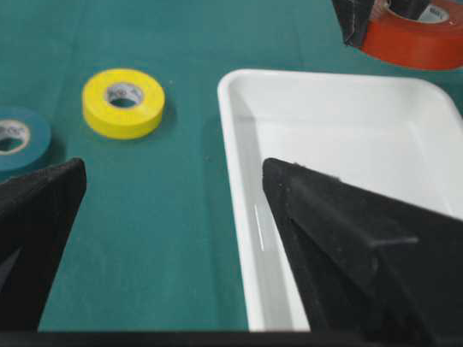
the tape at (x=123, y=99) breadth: 7.1 centimetres.
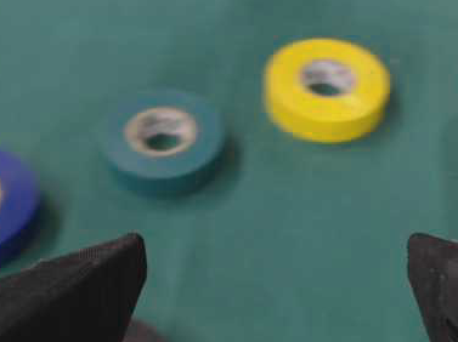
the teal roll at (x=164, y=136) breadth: 6.7 centimetres.
